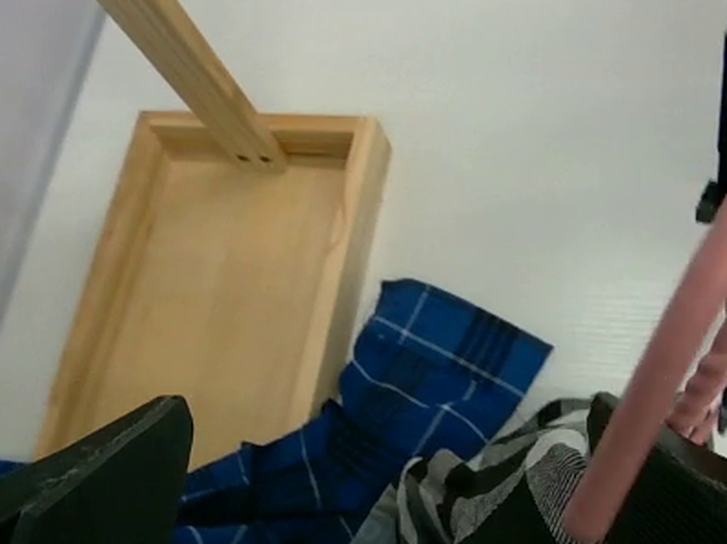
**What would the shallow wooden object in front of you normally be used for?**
holding or carrying things

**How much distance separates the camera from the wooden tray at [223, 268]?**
647 mm

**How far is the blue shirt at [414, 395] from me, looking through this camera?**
550 mm

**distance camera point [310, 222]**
638 mm

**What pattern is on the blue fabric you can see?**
plaid, with white and dark lines

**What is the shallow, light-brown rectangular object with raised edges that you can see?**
a wooden tray or box

